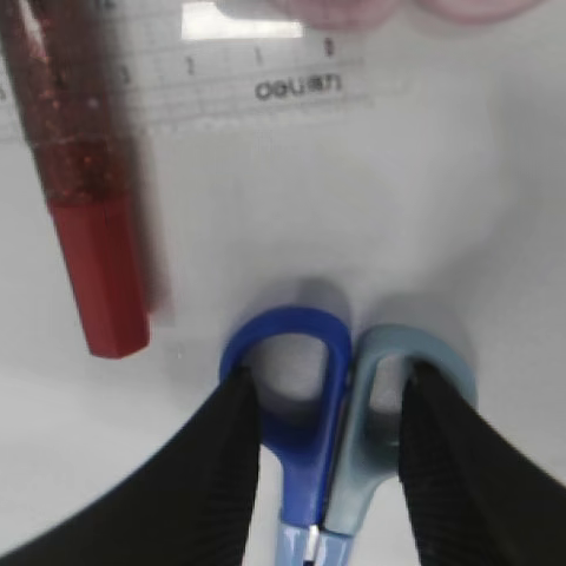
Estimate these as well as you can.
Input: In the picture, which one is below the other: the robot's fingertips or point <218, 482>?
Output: In the picture, point <218, 482> is below the robot's fingertips.
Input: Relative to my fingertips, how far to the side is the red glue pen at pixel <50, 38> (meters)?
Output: Maybe 0.039 meters left.
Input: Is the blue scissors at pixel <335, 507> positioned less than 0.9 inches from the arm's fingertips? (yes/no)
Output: no
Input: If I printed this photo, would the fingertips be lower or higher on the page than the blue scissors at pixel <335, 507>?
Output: The fingertips are higher in the photo.
